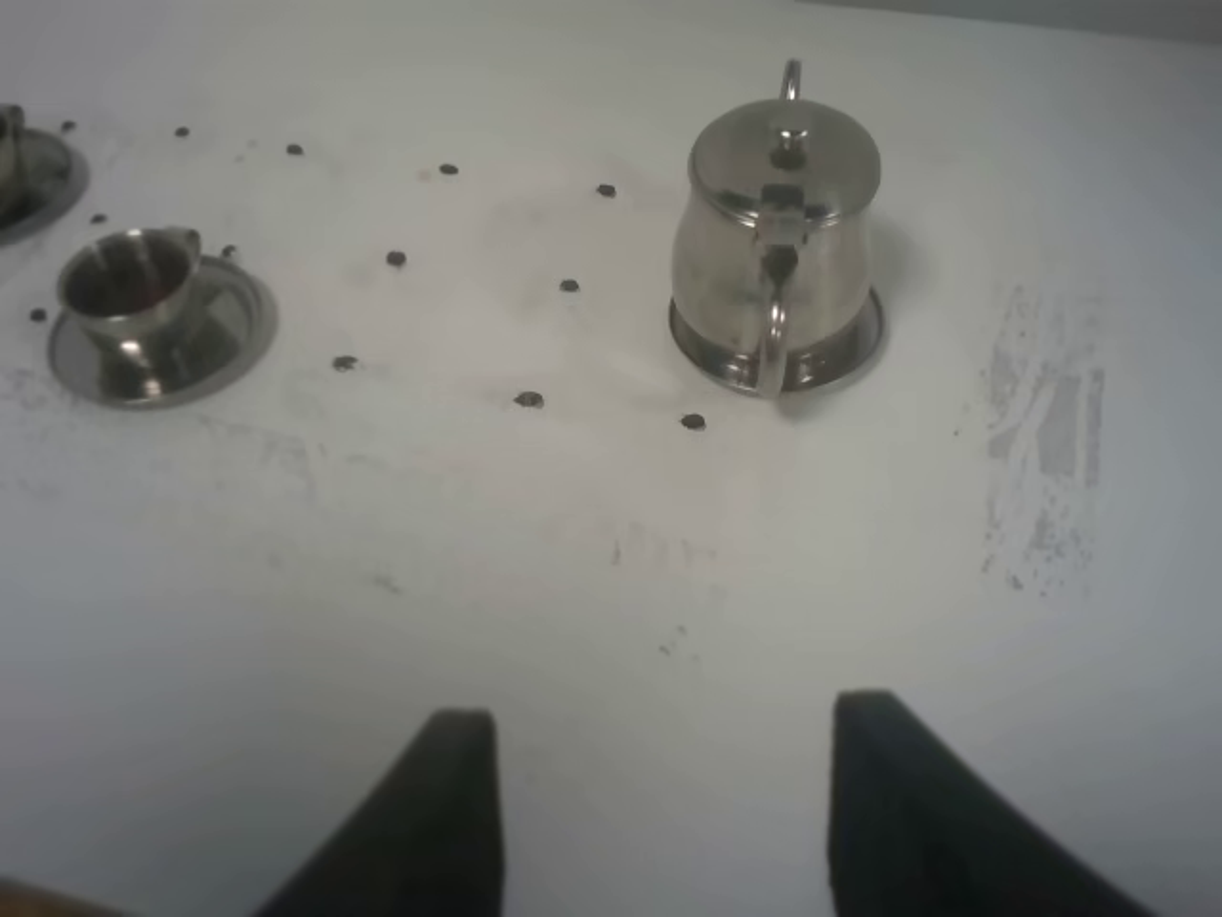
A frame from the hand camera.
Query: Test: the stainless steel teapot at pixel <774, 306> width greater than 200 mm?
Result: No.
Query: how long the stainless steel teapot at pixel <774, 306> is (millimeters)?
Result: 115 mm.
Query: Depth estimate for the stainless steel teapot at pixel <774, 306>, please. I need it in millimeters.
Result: 450 mm.
